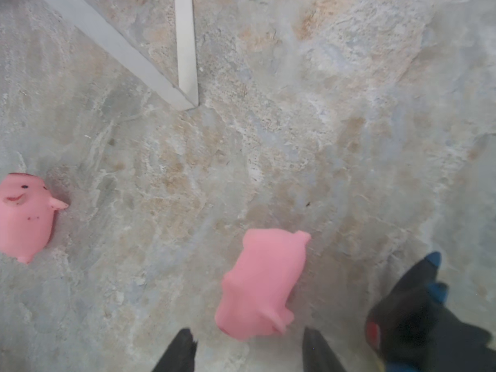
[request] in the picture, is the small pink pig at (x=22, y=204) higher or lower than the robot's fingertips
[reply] Higher
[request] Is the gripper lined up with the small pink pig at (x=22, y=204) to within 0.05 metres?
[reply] No
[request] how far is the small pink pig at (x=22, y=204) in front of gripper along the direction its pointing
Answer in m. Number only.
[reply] 0.074
